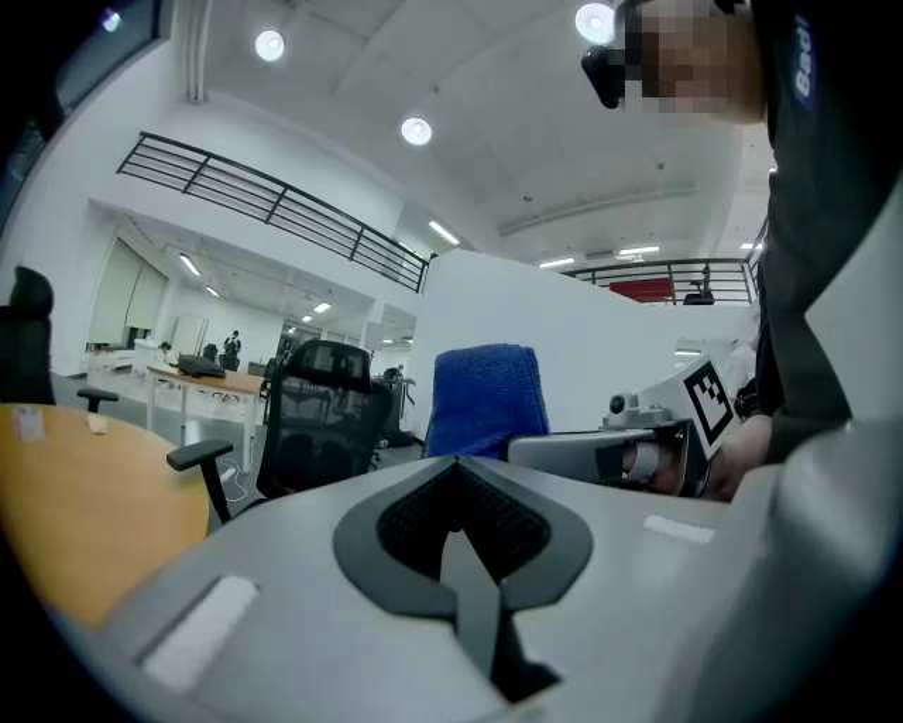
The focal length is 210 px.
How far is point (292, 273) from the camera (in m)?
2.893
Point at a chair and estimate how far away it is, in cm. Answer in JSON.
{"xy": [329, 410], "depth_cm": 76.9}
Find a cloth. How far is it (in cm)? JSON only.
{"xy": [487, 398], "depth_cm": 14.9}
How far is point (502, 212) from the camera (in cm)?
551.1
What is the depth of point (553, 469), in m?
0.118
